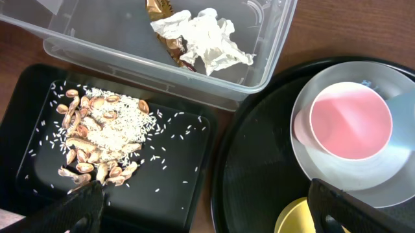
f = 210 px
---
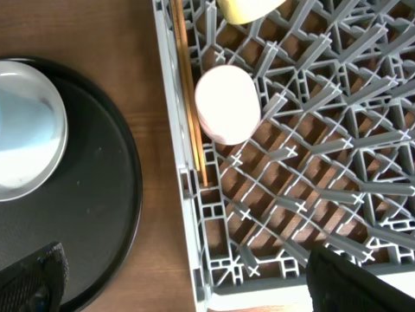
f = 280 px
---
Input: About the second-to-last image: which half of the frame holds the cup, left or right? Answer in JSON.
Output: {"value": "right"}
